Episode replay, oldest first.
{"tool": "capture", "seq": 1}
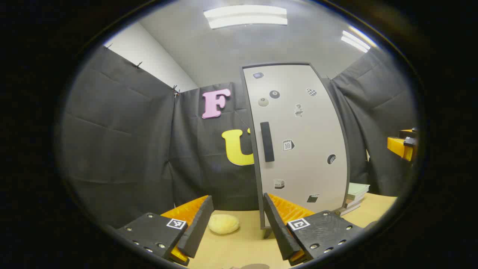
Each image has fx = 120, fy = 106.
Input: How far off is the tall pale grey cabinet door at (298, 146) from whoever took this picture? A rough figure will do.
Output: Around 16 inches
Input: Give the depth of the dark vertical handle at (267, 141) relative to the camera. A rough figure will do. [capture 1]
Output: Around 17 inches
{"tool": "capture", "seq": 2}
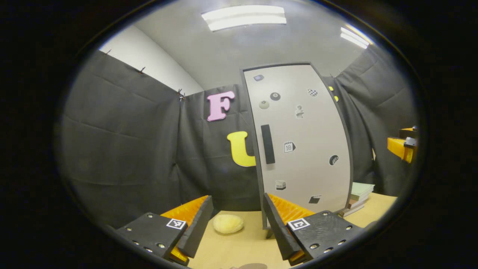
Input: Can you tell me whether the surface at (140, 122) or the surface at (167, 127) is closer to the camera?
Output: The surface at (140, 122)
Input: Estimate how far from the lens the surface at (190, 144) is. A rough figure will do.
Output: Around 40 inches
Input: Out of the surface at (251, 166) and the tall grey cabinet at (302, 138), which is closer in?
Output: The tall grey cabinet at (302, 138)
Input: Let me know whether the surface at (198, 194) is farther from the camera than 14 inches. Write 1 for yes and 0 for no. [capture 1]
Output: 1
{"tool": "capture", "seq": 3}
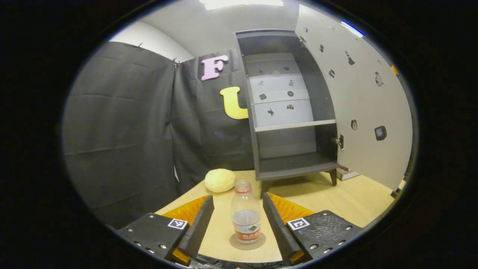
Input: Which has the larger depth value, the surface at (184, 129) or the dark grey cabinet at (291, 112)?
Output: The surface at (184, 129)
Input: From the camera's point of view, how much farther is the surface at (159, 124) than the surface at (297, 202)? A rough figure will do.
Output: Around 19 inches
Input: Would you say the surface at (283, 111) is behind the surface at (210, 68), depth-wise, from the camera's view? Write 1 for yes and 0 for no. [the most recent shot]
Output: 0
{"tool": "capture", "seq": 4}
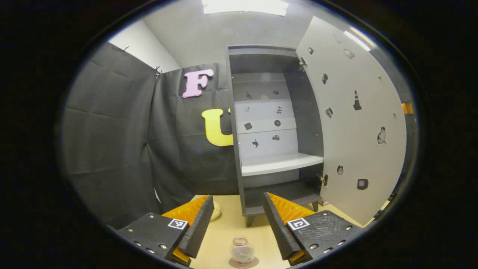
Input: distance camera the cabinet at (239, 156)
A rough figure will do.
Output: Around 16 inches
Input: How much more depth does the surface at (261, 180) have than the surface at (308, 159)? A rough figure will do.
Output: Around 8 inches
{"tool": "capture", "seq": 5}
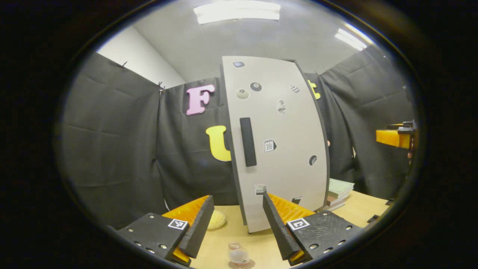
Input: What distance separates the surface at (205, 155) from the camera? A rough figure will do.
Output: Around 37 inches
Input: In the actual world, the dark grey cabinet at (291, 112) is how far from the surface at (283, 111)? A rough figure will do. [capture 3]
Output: Around 2 inches
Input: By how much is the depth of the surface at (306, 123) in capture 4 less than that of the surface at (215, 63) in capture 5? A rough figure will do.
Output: 57 inches
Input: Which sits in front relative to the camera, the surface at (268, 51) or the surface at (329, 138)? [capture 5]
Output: The surface at (329, 138)
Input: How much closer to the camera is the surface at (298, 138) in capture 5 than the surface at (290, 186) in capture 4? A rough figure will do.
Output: 8 inches
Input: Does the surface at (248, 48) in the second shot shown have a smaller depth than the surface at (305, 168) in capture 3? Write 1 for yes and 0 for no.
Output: 0
